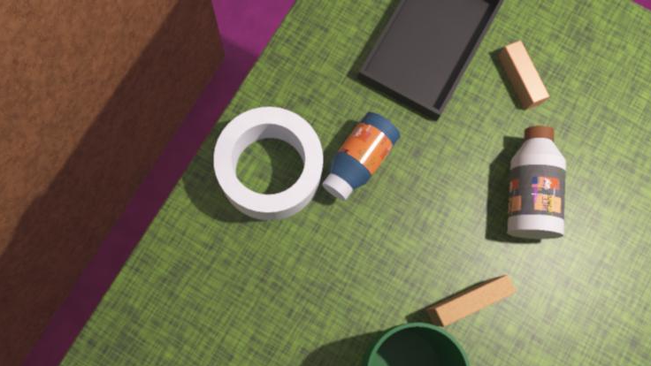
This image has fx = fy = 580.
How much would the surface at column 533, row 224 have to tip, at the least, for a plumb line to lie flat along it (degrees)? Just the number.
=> 64
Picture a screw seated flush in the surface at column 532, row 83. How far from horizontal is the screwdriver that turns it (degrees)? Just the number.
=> 90
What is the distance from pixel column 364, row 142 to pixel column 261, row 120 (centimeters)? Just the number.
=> 11.0
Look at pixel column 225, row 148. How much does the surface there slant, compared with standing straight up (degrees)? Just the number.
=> 90
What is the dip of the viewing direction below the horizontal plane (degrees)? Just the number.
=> 76
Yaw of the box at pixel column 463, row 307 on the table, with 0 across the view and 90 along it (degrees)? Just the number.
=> 25
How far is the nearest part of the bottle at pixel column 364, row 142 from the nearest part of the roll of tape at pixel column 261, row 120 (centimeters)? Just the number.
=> 0.4
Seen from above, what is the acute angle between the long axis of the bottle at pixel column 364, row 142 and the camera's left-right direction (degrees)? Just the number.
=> 55
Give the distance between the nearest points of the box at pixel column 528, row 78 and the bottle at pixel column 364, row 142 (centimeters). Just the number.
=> 15.2
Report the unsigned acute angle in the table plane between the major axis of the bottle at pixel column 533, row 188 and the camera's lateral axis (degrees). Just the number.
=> 84
